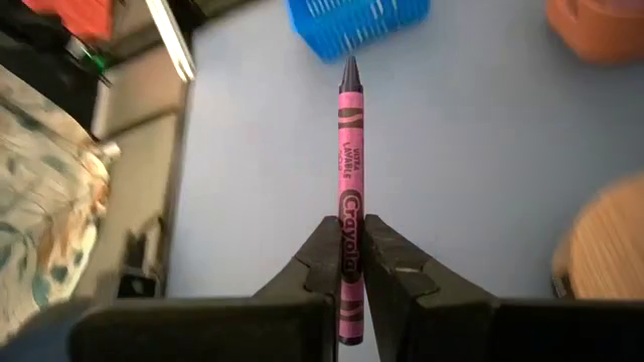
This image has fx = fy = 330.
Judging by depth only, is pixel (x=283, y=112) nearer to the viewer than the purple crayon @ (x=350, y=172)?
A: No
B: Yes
A
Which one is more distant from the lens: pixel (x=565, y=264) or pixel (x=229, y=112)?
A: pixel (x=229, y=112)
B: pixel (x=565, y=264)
A
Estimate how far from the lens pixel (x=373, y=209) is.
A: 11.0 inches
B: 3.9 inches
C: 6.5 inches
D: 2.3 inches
A
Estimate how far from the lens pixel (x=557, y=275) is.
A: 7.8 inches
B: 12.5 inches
A
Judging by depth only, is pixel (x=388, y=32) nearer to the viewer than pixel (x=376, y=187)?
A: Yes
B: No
B
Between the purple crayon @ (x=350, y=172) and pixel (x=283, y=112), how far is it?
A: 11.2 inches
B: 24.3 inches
A
